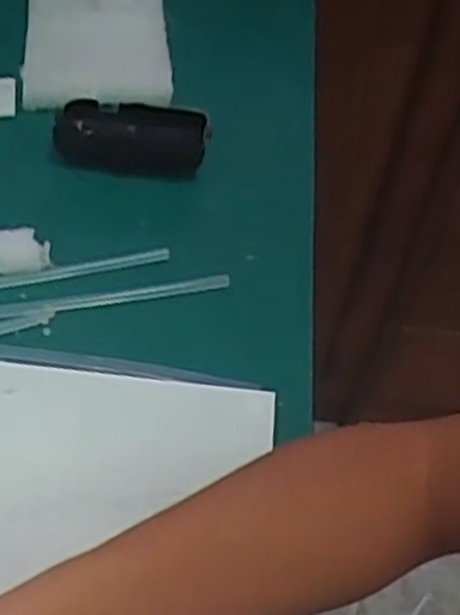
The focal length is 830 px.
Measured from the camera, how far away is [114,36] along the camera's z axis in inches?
28.81

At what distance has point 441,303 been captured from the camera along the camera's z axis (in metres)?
1.184

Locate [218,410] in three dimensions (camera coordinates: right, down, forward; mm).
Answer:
(-7, 59, 469)

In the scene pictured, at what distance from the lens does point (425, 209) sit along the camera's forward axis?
3.519 ft

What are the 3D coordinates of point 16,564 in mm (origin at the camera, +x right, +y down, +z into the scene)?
(-106, 127, 390)

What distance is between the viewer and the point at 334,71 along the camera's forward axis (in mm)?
1047

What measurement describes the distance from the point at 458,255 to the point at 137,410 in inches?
29.84

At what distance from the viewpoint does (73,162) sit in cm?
64.5

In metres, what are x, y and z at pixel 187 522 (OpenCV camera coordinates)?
(-0.018, 0.091, 0.344)

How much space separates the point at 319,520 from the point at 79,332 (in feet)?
0.755

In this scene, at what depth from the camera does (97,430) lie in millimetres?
456

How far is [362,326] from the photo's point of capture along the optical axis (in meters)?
1.183

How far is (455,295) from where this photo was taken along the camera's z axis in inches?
46.34

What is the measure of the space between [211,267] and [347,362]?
0.688 m

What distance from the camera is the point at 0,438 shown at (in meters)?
0.442
